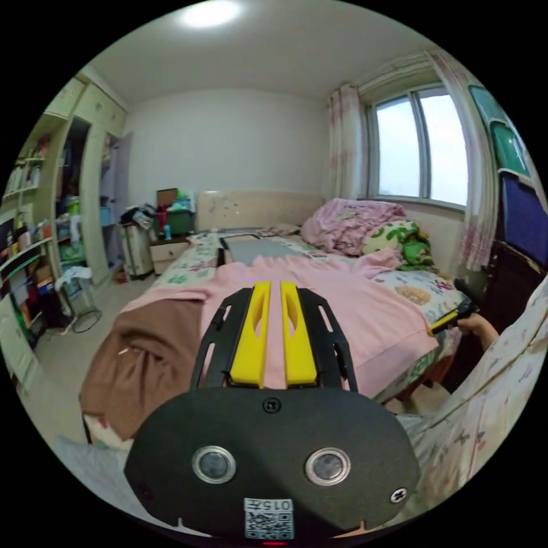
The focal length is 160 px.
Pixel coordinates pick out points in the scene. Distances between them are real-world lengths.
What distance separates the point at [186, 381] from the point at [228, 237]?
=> about 2.44 m
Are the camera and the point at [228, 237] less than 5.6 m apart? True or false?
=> true
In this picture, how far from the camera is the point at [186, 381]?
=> about 0.30 m
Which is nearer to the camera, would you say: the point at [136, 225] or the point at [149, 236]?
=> the point at [136, 225]
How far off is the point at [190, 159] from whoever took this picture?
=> about 2.36 m
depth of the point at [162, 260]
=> about 2.23 m
